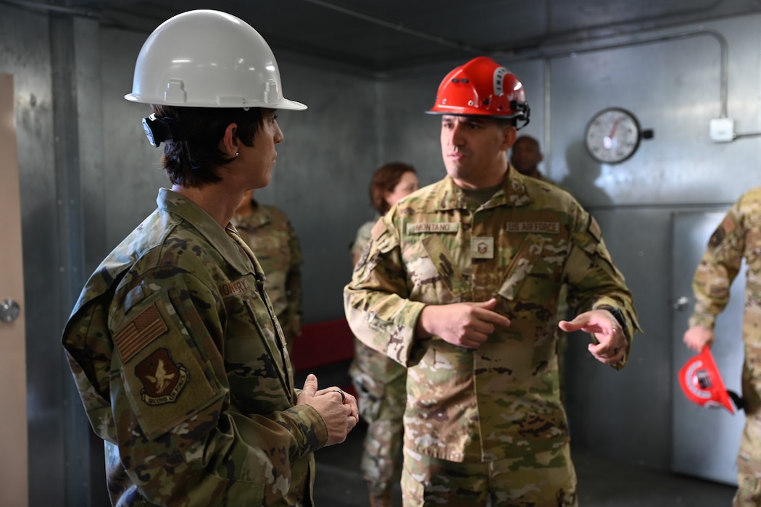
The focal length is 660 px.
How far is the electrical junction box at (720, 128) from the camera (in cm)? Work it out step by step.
Opposite edges: (709, 130), (734, 130)
True size ≈ 15.6 cm
Apparent size = 734 − 709 = 25 px
Distance from the camera = focal length × true size / apparent size = 660 × 15.6 / 25 = 411.8 cm
